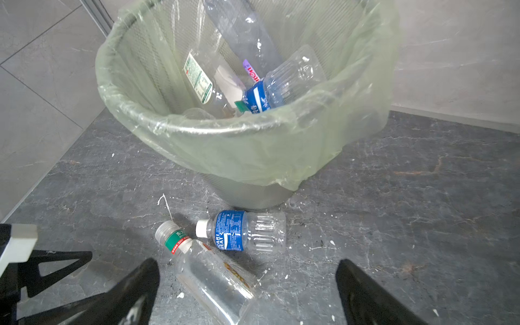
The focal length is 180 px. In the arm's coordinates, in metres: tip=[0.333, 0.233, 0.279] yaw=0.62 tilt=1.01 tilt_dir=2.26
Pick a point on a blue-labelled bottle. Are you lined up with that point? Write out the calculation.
Blue-labelled bottle: pixel (239, 230)
Where the gripper would land, going straight down: (263, 274)
Gap right in the image ≈ -0.035 m
Gap up in the image ≈ 0.058 m
Image right, in the arm's axes = (cos(yaw), sin(yaw)) = (cos(0.62), sin(0.62)) = (0.814, 0.581)
Image up, in the arm's axes = (-sin(yaw), cos(yaw)) = (-0.581, 0.814)
Move = gap right × image right + gap up × image up = -0.035 × (0.814, 0.581) + 0.058 × (-0.581, 0.814) = (-0.062, 0.027) m
Goal = tip + move = (0.333, 0.233) + (-0.062, 0.027) = (0.271, 0.260) m
Length of the move = √((-0.062)² + 0.027²) = 0.068 m
Lined up (within 0.02 m)? 0.068 ≥ 0.02, so no
